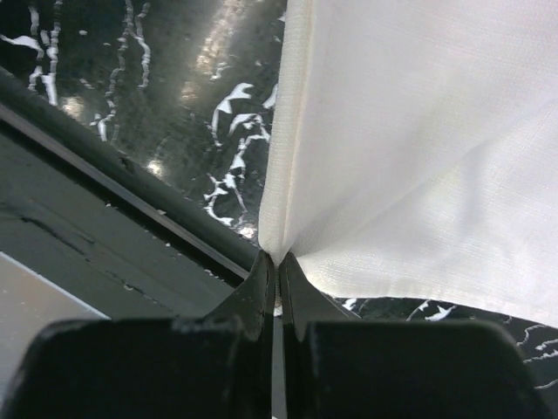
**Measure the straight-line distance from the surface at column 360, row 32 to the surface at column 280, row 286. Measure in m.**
The Euclidean distance from the surface at column 360, row 32 to the surface at column 280, row 286 measures 0.110m.

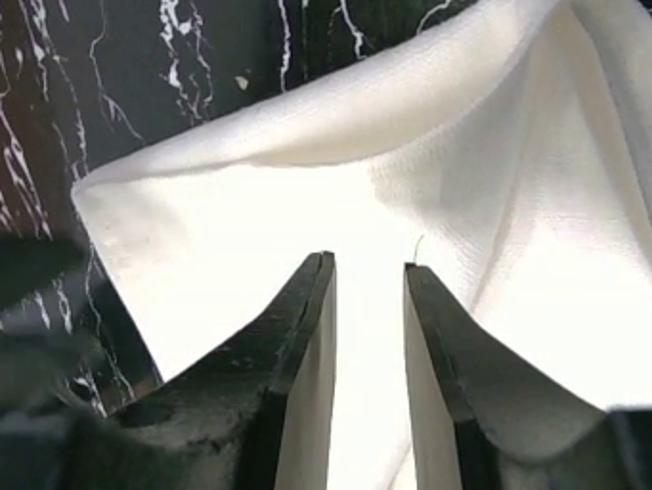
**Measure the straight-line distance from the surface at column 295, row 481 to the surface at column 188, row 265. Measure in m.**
The Euclidean distance from the surface at column 295, row 481 to the surface at column 188, row 265 measures 0.224m.

